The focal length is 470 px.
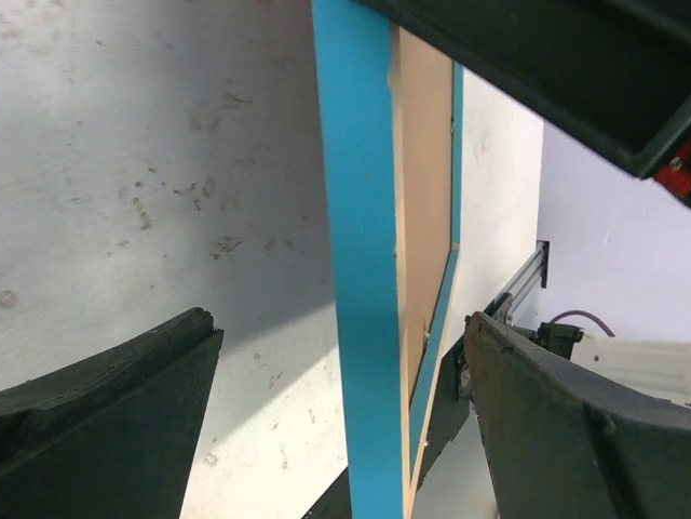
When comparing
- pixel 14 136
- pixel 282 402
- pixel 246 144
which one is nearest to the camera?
pixel 14 136

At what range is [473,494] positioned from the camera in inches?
22.03

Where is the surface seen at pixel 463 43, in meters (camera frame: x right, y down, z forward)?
(0.027, -0.048, 0.104)

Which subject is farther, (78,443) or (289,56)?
(289,56)

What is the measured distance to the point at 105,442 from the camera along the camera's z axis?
8.4 cm

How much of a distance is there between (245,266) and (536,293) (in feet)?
2.337

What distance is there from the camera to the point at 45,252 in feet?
0.594

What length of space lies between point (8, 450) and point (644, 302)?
89.6cm

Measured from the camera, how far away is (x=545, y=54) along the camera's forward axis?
3.85 inches

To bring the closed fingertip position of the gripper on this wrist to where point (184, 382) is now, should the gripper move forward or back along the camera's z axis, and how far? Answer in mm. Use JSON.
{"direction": "back", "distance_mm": 29}

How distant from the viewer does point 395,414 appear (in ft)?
0.530

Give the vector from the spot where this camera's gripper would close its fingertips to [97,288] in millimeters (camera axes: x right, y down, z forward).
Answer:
(-103, -7, 50)

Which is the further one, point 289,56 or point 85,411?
point 289,56

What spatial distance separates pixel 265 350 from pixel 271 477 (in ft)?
0.305

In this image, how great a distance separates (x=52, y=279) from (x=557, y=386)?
185 millimetres

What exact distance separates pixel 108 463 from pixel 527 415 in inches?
3.16

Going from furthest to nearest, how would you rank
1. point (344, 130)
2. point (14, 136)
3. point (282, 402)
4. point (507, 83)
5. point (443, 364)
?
point (443, 364), point (282, 402), point (14, 136), point (344, 130), point (507, 83)

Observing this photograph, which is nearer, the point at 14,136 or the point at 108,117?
the point at 14,136

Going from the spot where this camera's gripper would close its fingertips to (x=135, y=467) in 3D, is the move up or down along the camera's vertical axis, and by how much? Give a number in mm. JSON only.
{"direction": "down", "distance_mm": 24}

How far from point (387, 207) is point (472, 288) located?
46.5 cm

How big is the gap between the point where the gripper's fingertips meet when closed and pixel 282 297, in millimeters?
152

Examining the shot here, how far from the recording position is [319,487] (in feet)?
1.187

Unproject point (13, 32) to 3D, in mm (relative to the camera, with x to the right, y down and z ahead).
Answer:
(-115, -78, 163)

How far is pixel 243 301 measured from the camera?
26.9 cm

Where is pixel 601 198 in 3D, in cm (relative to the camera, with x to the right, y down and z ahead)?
(42.0, -10.0, 75.3)

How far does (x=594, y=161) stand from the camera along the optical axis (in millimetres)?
736

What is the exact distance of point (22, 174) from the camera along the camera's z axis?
0.562ft
